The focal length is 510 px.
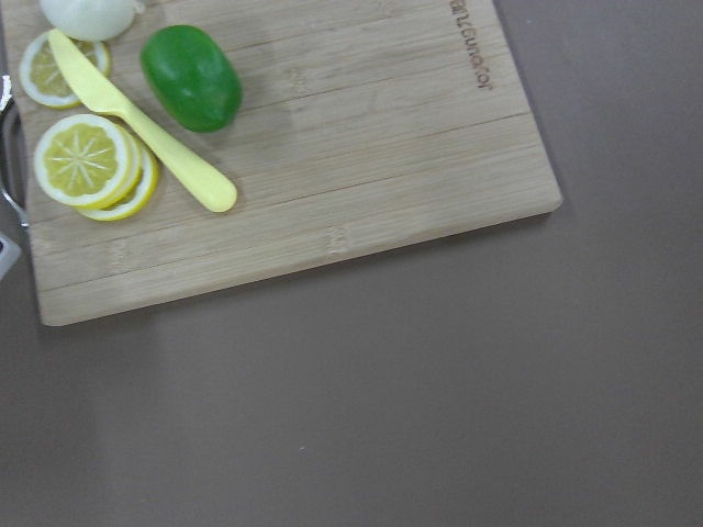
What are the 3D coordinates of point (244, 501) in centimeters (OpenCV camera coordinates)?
(-6.3, 13.8, 29.9)

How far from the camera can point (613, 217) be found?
0.33 meters

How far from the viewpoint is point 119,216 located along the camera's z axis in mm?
313

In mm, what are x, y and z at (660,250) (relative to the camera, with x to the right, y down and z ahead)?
(196, -10, 323)

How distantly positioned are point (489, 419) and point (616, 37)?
27.4cm

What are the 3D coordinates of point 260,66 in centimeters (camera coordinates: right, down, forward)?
(-6.1, -13.3, 33.9)

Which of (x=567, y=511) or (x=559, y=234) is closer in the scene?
(x=567, y=511)

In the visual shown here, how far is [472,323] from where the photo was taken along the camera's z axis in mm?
317

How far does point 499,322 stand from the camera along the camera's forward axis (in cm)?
31.6

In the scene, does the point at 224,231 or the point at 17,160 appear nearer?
the point at 224,231

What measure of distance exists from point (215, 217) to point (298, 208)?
0.169 feet

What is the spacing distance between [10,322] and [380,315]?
0.767 ft

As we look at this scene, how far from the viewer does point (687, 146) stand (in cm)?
33.6

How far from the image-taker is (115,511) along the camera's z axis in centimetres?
30.0

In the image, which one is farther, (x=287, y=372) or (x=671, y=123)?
(x=671, y=123)

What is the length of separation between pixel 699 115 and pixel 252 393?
34.5 cm

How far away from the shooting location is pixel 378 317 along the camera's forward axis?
318 millimetres

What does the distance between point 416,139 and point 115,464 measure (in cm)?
27.2

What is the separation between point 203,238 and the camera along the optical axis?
31.6 cm

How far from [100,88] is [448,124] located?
22.5cm

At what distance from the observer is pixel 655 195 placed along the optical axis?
13.00 inches
